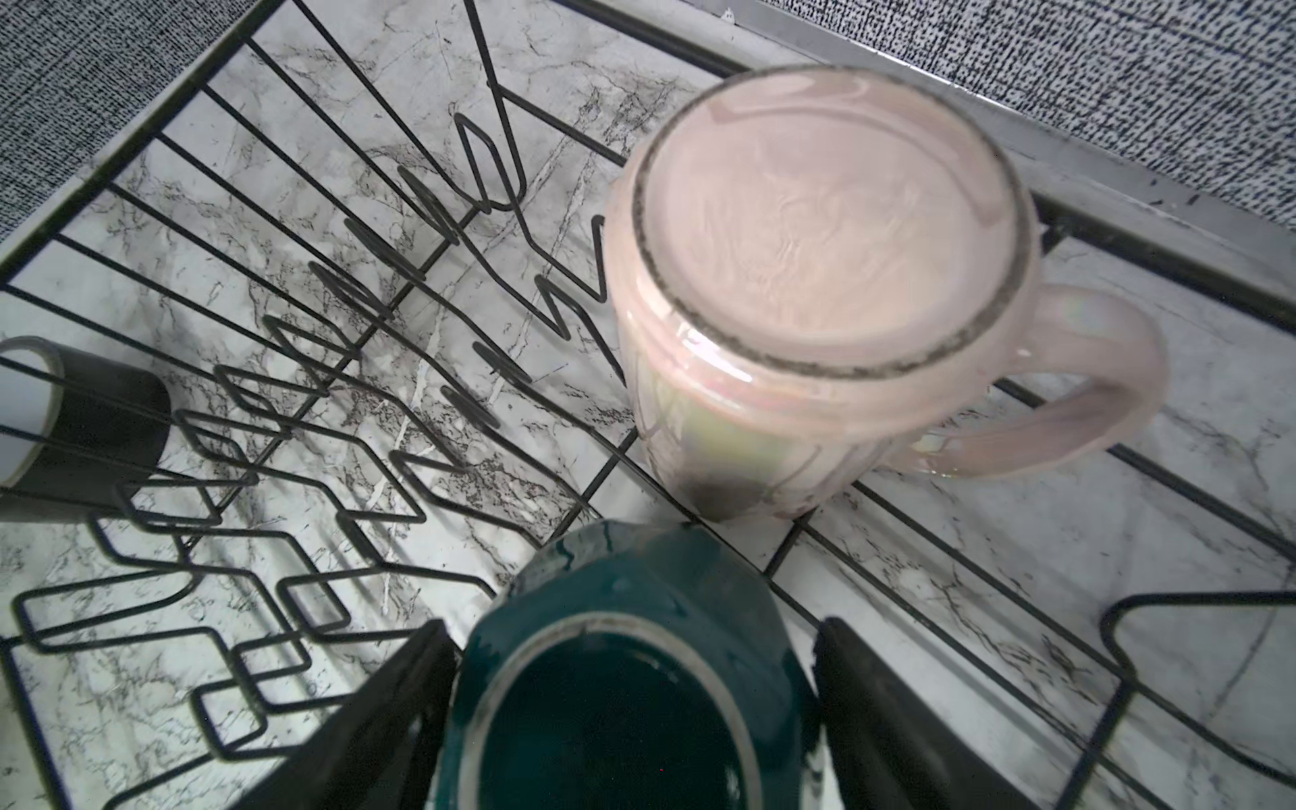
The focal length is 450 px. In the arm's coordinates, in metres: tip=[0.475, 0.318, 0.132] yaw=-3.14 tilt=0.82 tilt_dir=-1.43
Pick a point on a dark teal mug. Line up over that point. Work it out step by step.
Dark teal mug: at (616, 702)
Spot straight below the gripper: (634, 651)
Gap right in the picture ≈ 0.000 m
Gap up in the picture ≈ -0.003 m
Picture right, in the arm's axes = (cos(yaw), sin(yaw)) = (cos(-3.14), sin(-3.14)) = (-1.000, -0.002)
Picture up, in the arm's axes = (-sin(yaw), cos(yaw)) = (0.002, -1.000)
Move = gap right * picture right + gap up * picture up = 0.000 * (-1.000, -0.002) + (-0.003) * (0.002, -1.000) = (0.000, 0.003) m
Goal = tip + move = (0.475, 0.318) + (0.000, 0.003) = (0.475, 0.321) m
Distance to move = sqrt(0.000^2 + 0.003^2) = 0.003 m
Lined up to begin with (within 0.02 m)? 0.003 < 0.02, so yes
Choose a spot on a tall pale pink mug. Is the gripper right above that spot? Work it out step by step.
Tall pale pink mug: at (806, 281)
Spot straight below the gripper: (634, 651)
Gap right in the picture ≈ 0.035 m
Gap up in the picture ≈ 0.061 m
Picture right, in the arm's axes = (cos(yaw), sin(yaw)) = (cos(-3.14), sin(-3.14)) = (-1.000, -0.002)
Picture up, in the arm's axes = (-sin(yaw), cos(yaw)) = (0.002, -1.000)
Move = gap right * picture right + gap up * picture up = 0.035 * (-1.000, -0.002) + 0.061 * (0.002, -1.000) = (-0.035, -0.061) m
Goal = tip + move = (0.475, 0.318) + (-0.035, -0.061) = (0.440, 0.257) m
Distance to move = sqrt((-0.035)^2 + (-0.061)^2) = 0.070 m
Lined up (within 0.02 m)? 0.070 >= 0.02, so no
